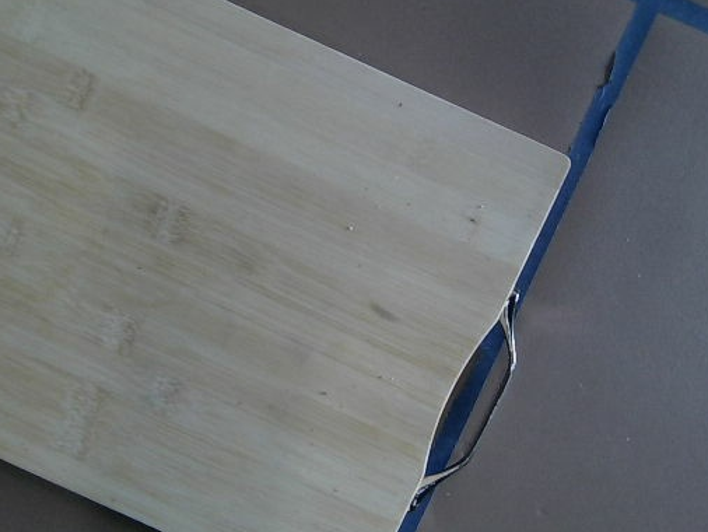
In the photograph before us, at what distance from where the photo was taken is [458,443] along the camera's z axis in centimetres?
31.3

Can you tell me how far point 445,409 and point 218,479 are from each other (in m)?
0.114

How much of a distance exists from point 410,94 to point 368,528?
205 mm

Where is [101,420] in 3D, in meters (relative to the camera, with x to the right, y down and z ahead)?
(-0.120, 0.074, 0.310)

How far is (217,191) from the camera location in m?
0.303

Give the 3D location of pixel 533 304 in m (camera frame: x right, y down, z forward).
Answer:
(0.086, 0.019, 0.309)

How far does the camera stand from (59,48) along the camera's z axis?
30.4 cm

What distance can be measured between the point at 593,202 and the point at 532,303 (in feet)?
0.183

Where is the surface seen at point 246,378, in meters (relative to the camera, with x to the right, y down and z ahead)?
(-0.050, 0.053, 0.305)

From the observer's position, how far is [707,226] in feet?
0.993

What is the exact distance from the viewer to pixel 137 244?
30.5 centimetres

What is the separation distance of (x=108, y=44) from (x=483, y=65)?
174 millimetres

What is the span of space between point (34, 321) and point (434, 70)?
0.222m

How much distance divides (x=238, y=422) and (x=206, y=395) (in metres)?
0.020

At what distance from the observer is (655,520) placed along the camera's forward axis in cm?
31.1

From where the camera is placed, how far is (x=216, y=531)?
12.18 inches

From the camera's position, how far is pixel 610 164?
30.4 centimetres

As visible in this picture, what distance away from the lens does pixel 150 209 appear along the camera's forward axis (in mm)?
305
